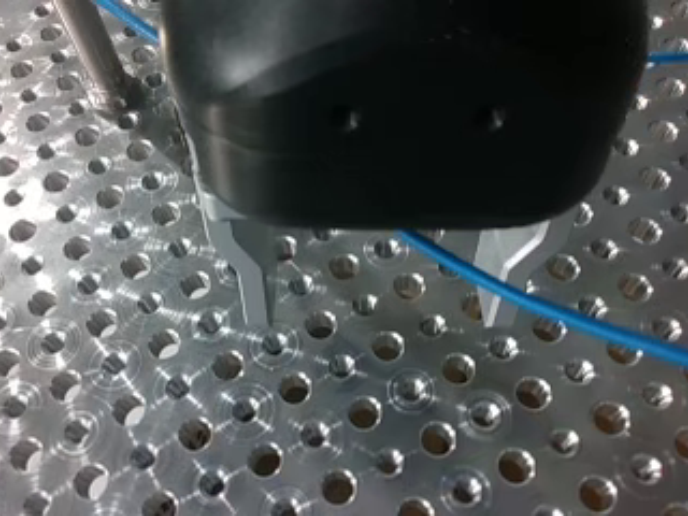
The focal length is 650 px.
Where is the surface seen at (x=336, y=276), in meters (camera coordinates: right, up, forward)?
(-0.002, -0.006, 0.197)

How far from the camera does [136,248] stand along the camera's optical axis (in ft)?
0.661

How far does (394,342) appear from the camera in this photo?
18.6 centimetres

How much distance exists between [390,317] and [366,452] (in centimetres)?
3.9

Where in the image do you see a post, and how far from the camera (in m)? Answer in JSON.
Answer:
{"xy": [89, 50], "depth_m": 0.209}

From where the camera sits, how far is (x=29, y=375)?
0.597 feet

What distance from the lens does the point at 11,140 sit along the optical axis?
0.225 m

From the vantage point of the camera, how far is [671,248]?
194 millimetres

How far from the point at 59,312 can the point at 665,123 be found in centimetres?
20.0

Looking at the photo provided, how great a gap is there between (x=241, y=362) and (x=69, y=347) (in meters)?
0.050

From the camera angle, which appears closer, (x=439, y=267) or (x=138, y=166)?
(x=439, y=267)

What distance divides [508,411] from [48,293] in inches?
5.40

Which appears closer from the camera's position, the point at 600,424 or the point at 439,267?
the point at 600,424

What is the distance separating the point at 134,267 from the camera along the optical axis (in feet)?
0.663

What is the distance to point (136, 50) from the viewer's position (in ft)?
0.799

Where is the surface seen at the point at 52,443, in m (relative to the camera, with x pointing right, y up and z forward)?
(-0.077, -0.049, 0.172)

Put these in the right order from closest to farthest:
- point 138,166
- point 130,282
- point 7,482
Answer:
point 7,482
point 130,282
point 138,166

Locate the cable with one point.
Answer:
[566, 317]

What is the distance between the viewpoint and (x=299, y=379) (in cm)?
17.9
